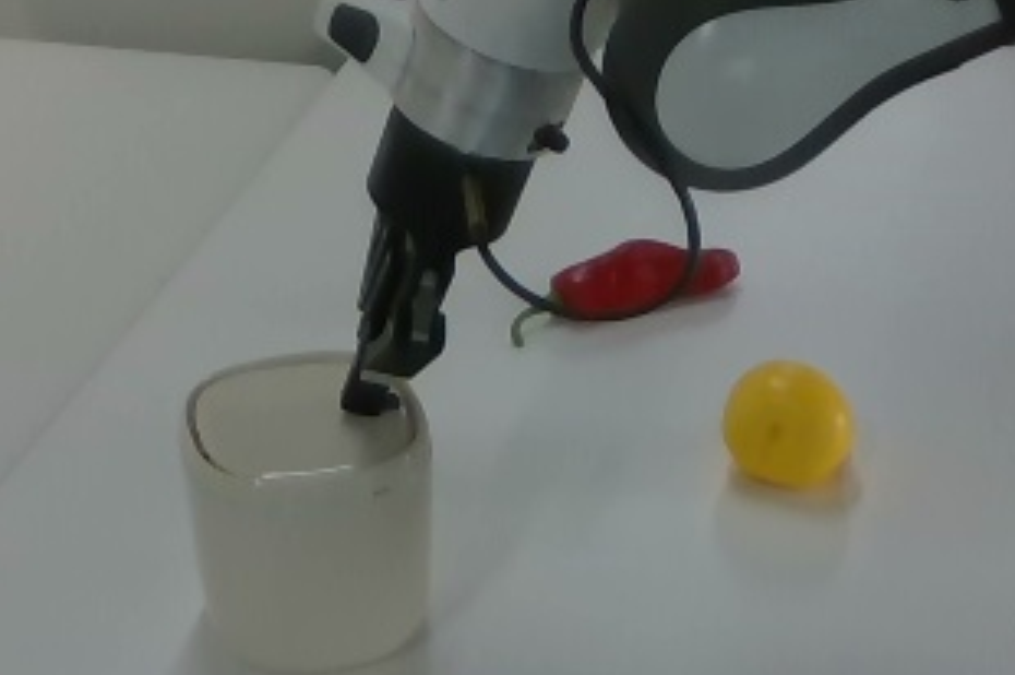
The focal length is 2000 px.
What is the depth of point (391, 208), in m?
0.962
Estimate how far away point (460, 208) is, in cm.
94.8
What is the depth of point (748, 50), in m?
0.785
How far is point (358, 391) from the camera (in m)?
1.049
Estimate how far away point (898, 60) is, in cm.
79.2
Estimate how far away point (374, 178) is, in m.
0.970
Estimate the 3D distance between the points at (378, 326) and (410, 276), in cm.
5.3
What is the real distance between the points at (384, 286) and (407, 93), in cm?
10.9
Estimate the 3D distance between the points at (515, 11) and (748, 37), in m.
0.131
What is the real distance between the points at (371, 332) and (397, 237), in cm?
5.0
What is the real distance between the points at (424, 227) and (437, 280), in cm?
3.0
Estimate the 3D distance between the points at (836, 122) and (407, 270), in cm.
23.7
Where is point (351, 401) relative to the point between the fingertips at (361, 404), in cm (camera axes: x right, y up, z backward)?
-0.6, 0.1, 1.1
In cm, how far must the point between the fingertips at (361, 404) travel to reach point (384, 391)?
2.6
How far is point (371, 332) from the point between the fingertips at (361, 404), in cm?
5.9
